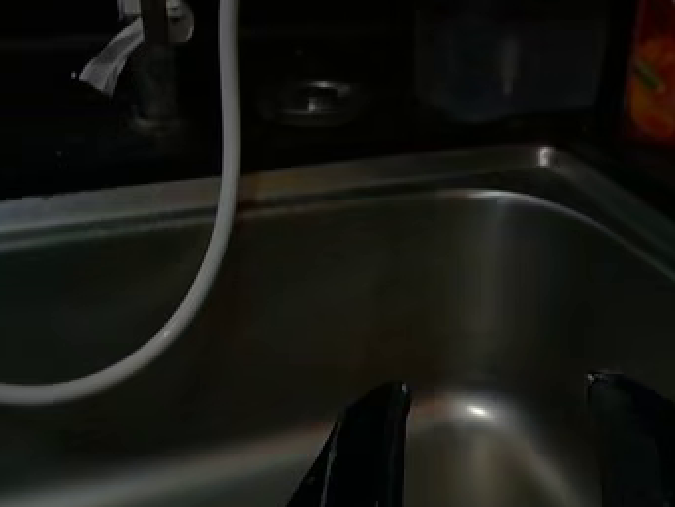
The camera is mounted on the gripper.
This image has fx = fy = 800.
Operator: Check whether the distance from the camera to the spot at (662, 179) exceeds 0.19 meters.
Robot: Yep.
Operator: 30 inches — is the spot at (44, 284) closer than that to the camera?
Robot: Yep.
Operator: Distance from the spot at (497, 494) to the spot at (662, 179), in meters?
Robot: About 0.230 meters.
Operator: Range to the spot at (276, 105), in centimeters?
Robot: About 53.2 centimeters.
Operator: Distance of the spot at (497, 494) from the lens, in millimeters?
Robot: About 511 millimeters.
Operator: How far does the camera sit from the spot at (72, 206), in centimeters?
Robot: About 47.2 centimeters.
